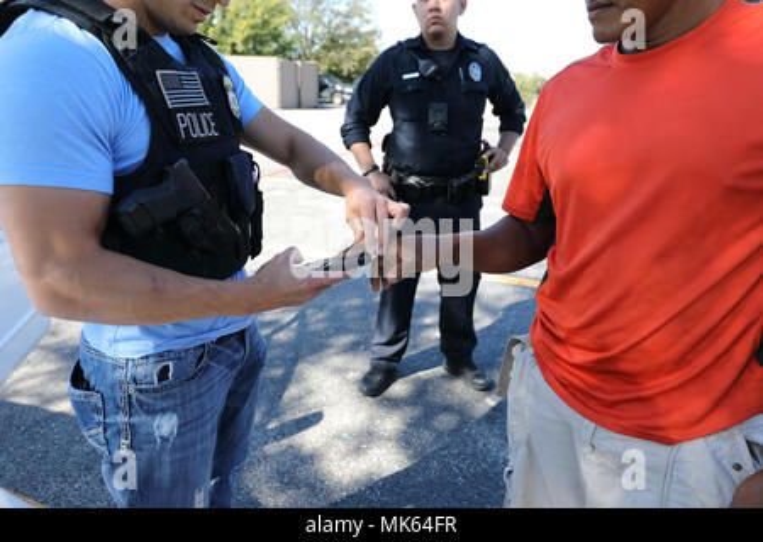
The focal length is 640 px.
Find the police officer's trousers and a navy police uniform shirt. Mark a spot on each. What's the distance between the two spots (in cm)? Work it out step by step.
Police officer's trousers: pixel (448, 304), depth ~ 267.1 cm
Navy police uniform shirt: pixel (433, 105), depth ~ 256.3 cm
Gap across the image ~ 80.4 cm
Depth gap = 267.1 - 256.3 = 10.8 cm
Distance = sqrt(gap across the image**2 + depth gap**2) = sqrt(80.4**2 + 10.8**2) = 81.1 cm
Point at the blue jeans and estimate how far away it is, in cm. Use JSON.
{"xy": [170, 419], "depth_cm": 128.9}
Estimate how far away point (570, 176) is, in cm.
124.7
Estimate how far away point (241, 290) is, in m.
1.199
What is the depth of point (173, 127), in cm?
120.3
